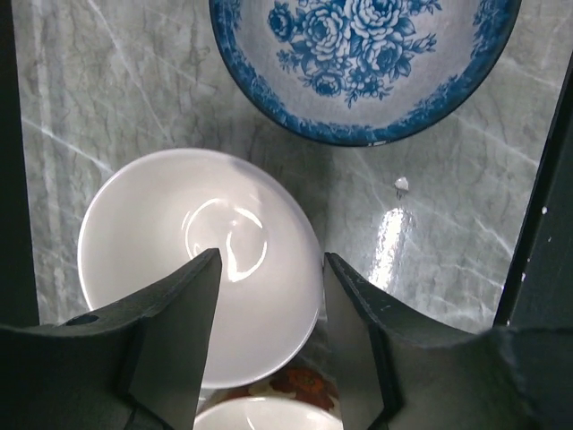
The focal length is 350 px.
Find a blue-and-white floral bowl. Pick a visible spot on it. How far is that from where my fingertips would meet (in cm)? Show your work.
Where the fingertips would meet: pixel (271, 259), depth: about 14.9 cm
Blue-and-white floral bowl: pixel (346, 72), depth: about 18.2 cm
Ahead = object depth - fingertip depth = 18.2 - 14.9 = 3.3 cm
Right of the fingertips: about 3.8 cm
Down from the fingertips: about -9.3 cm
Distance = sqrt(ahead^2 + right^2 + down^2) = sqrt(3.3^2 + 3.8^2 + (-9.3)^2) = 10.6 cm
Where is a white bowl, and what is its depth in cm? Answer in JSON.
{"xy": [175, 203], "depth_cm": 20.4}
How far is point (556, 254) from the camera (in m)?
0.203
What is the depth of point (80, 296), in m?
0.244
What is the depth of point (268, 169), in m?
0.210
